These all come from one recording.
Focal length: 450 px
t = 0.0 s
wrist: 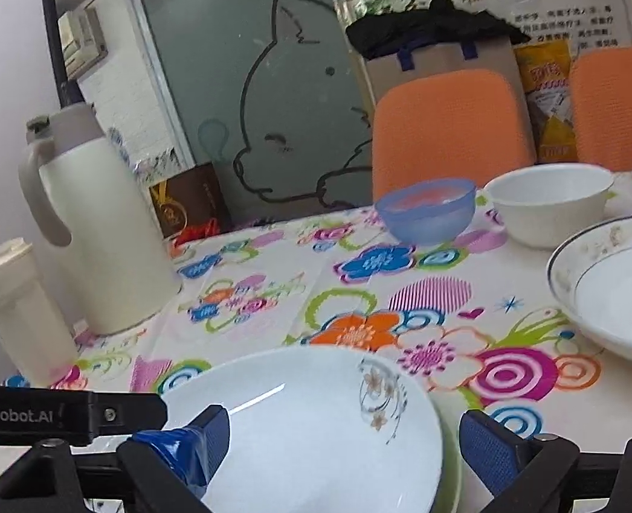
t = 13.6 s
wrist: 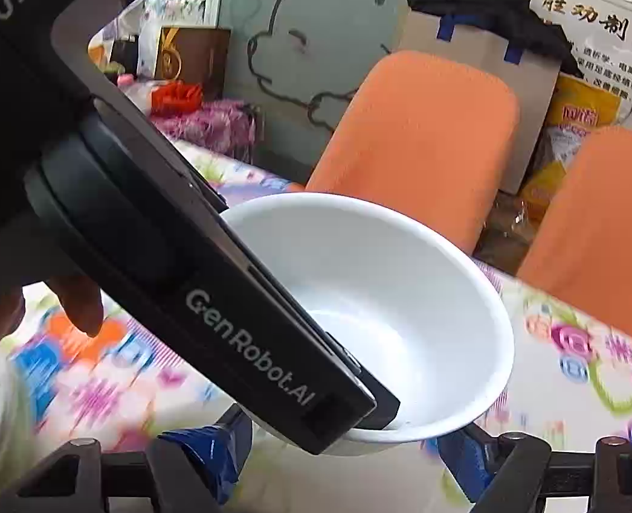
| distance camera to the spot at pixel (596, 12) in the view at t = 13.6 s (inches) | 35 |
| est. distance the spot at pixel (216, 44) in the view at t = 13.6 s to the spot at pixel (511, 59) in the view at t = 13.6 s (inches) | 43 |
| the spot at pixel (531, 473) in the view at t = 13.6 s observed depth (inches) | 3 |
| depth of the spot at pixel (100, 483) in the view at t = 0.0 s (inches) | 3 |
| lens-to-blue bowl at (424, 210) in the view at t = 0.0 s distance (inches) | 15 |
